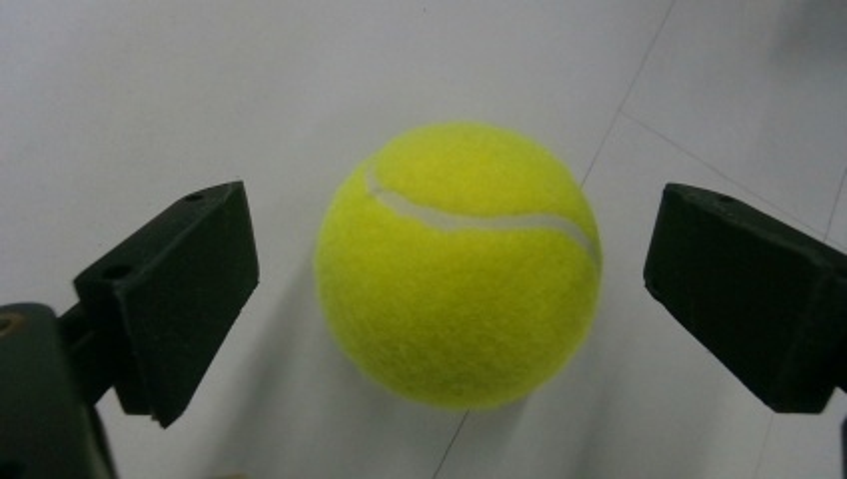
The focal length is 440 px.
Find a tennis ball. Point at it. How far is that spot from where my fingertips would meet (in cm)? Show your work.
Where the fingertips would meet: at (442, 221), depth ~ 10.8 cm
Tennis ball: at (456, 252), depth ~ 7.3 cm
Forward = object depth - fingertip depth = 7.3 - 10.8 = -3.5 cm
Right of the fingertips ~ 0.1 cm
Down from the fingertips ~ 0.7 cm
Straight-line distance = sqrt(forward**2 + right**2 + down**2) = sqrt((-3.5)**2 + 0.1**2 + 0.7**2) = 3.6 cm
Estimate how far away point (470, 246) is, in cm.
7.3
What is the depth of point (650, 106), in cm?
16.7
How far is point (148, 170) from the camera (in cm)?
13.1
